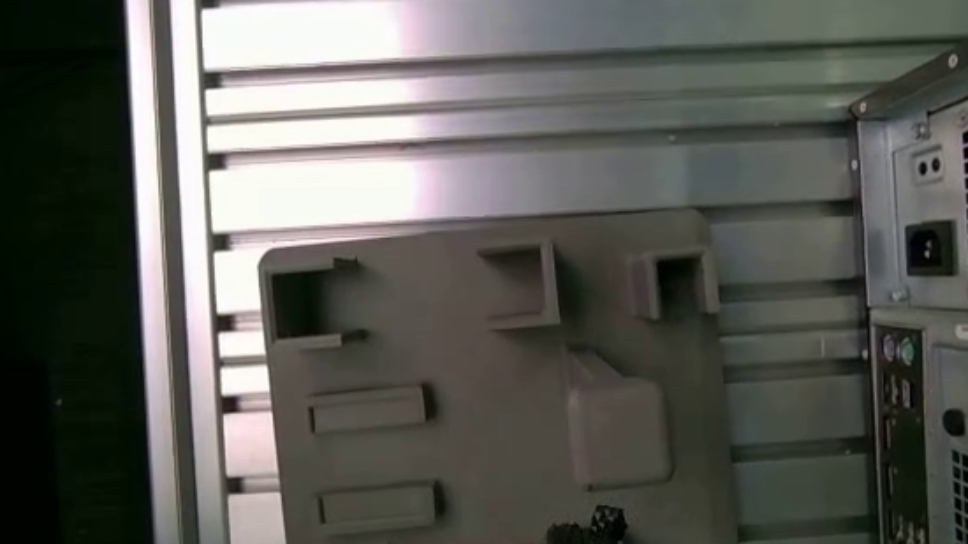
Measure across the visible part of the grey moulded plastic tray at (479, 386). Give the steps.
True size ~ 21.6 cm
Edge pixels: (276, 447), (721, 408)
Size in pixels = sqrt((721 - 276)**2 + (447 - 408)**2) = 447 px
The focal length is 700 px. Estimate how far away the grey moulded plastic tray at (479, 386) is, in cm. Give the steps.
Depth = focal length * true size / size in pixels = 700 * 21.6 / 447 = 33.8 cm
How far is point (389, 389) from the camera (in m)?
0.33
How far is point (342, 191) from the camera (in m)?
0.34
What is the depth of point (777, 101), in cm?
34.6
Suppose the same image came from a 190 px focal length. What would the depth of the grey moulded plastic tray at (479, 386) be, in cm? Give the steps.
Depth = focal length * true size / size in pixels = 190 * 21.6 / 447 = 9.2 cm
